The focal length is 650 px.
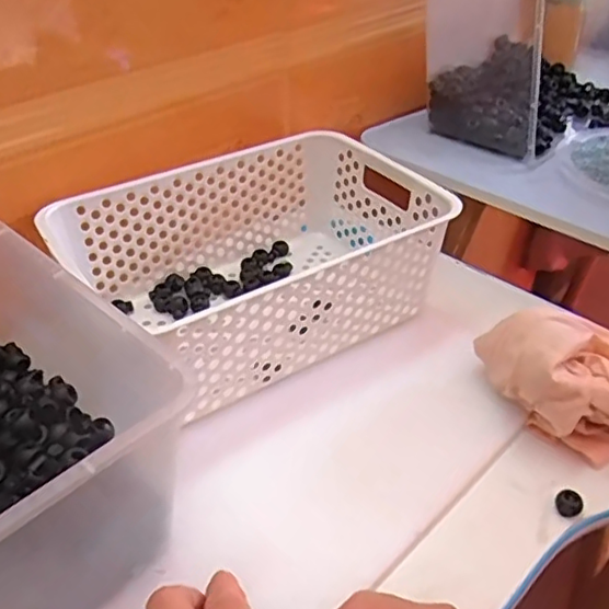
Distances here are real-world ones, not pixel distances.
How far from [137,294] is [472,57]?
60.0 cm

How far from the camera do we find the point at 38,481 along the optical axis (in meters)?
0.397

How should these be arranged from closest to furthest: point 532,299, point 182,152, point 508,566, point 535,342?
point 508,566
point 535,342
point 532,299
point 182,152

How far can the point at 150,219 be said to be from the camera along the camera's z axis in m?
0.605

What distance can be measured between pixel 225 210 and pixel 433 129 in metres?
0.313

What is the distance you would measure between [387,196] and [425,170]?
12.2 cm

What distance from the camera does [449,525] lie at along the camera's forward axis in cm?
44.6

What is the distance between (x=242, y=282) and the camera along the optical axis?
634mm

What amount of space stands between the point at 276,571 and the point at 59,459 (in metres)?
0.154

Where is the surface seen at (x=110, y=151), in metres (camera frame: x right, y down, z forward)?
(-0.190, -0.149, 0.637)

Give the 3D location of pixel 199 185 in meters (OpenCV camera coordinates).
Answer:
(-0.099, -0.113, 0.620)

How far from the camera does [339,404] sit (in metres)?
0.530

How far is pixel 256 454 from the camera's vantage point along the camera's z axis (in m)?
0.480

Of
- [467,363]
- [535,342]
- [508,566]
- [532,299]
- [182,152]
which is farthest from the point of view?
[182,152]

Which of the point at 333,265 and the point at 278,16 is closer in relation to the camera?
the point at 333,265

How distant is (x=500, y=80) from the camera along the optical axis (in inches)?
36.15

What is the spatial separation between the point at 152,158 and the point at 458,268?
1.148 ft

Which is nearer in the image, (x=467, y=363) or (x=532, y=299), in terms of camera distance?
(x=467, y=363)

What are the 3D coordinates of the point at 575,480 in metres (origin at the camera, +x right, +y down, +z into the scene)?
(0.198, 0.128, 0.476)

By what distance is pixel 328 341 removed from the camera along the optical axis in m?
0.548

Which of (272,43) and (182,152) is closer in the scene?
(272,43)

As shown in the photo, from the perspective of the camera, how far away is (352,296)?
528 millimetres
